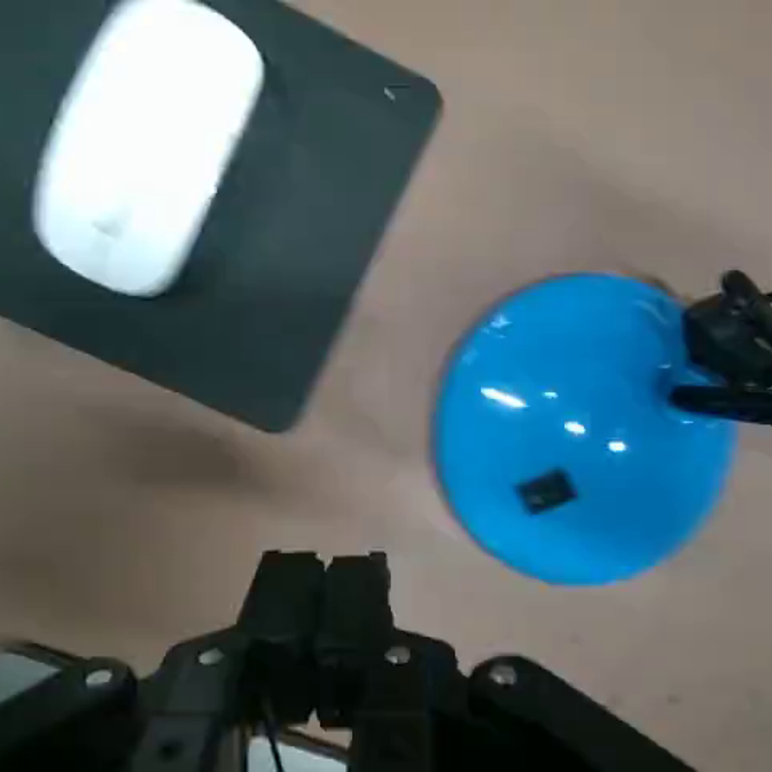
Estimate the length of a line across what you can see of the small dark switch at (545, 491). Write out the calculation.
Physical span ≈ 2.0 cm
Opposite edges: (523, 501), (570, 481)
Span in the image = √((570 − 523)² + (501 − 481)²) = 51 px
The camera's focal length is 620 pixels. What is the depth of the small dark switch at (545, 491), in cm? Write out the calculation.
Distance from the camera = focal length × physical span / span in the image = 620 × 2.0 / 51 = 24.3 cm
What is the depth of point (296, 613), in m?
0.115
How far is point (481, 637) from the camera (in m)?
0.282
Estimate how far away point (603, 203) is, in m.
0.273
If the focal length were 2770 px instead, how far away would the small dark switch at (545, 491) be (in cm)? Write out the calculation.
Distance from the camera = focal length × physical span / span in the image = 2770 × 2.0 / 51 = 108.6 cm
